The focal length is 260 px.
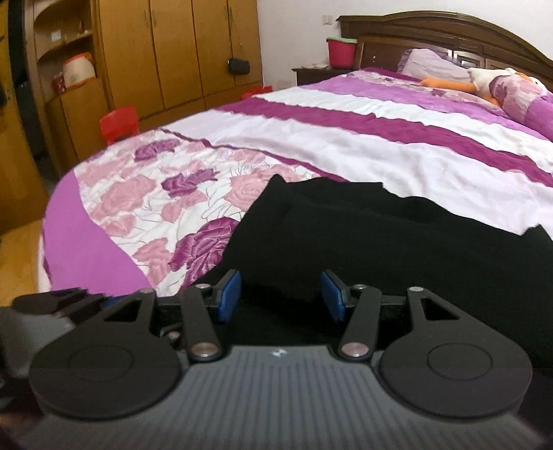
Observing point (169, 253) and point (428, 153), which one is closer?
point (169, 253)

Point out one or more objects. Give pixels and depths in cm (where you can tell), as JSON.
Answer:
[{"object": "black garment", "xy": [380, 235]}, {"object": "red bucket", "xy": [342, 50], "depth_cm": 164.8}, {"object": "red stool", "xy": [119, 125], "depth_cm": 137.3}]

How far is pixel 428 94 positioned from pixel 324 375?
1269 millimetres

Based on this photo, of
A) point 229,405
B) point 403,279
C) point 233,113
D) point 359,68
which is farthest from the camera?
point 359,68

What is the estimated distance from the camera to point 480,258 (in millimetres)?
193

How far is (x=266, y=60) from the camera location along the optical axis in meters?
2.327

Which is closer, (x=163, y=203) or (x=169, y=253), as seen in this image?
(x=169, y=253)

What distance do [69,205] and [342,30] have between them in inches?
87.03

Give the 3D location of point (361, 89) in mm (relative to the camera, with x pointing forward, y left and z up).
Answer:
(997, -353, 547)

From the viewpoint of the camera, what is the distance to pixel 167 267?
235 mm

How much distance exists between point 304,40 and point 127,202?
2331 millimetres

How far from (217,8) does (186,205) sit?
2.294m

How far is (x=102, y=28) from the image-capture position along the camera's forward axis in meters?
1.051

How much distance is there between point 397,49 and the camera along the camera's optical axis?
4.815 ft

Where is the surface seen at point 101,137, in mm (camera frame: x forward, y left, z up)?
(1441, 1273, 548)

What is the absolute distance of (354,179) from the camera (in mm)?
343

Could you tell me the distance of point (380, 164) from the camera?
0.368m

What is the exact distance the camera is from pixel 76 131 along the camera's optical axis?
1.280 meters
